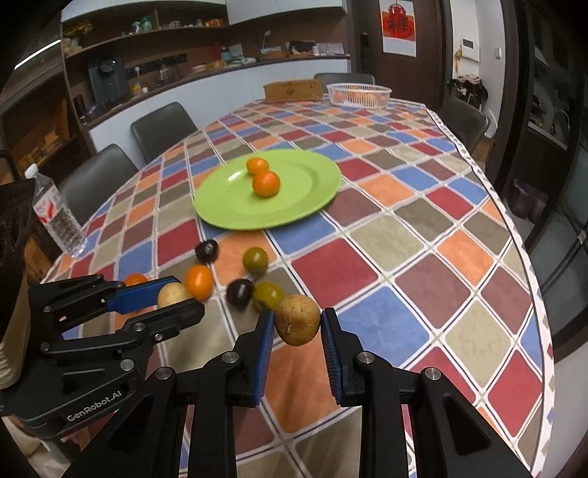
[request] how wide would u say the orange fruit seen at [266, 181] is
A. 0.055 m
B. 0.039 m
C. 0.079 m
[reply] B
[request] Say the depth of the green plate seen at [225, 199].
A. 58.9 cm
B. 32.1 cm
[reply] B
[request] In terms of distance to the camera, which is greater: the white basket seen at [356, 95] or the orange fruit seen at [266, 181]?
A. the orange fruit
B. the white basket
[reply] B
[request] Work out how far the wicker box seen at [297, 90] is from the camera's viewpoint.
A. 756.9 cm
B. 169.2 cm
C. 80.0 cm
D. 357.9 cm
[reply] C
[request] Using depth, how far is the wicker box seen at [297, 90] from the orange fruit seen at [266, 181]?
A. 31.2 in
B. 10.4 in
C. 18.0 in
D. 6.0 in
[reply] A
